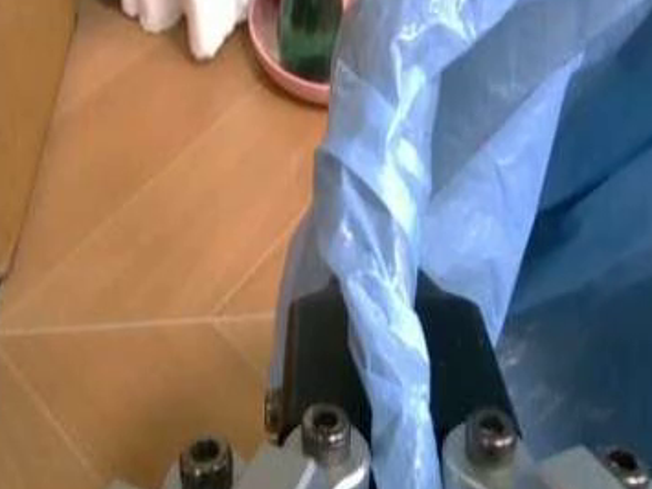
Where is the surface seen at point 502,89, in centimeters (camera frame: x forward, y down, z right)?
(13.2, -2.6, 3.9)

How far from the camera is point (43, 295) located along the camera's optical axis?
542mm

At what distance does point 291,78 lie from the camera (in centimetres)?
66.9

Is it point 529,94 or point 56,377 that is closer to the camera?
point 529,94

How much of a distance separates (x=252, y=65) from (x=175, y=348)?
0.991ft

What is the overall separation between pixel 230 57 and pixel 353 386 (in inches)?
25.68

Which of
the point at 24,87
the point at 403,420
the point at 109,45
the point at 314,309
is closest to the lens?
the point at 403,420

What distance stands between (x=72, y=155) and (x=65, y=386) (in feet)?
0.694

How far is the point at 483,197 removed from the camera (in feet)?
0.465

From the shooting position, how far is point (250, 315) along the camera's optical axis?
21.36 inches

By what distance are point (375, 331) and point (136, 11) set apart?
71.4 centimetres

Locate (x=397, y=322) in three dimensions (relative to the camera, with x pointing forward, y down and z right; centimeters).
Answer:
(9.3, 0.9, 1.1)

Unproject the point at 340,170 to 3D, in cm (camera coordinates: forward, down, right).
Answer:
(9.6, -0.9, 0.2)

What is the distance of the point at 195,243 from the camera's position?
22.80 inches

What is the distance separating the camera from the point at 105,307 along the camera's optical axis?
0.538 metres

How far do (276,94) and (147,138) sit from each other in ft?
0.491

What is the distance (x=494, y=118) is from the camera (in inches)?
5.34

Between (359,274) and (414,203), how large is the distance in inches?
0.52

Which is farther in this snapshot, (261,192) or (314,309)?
(261,192)

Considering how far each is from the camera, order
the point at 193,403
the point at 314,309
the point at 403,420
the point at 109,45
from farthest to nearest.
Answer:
the point at 109,45
the point at 193,403
the point at 314,309
the point at 403,420

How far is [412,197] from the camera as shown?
0.320 ft

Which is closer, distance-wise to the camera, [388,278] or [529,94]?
[388,278]

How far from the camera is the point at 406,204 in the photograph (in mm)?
96
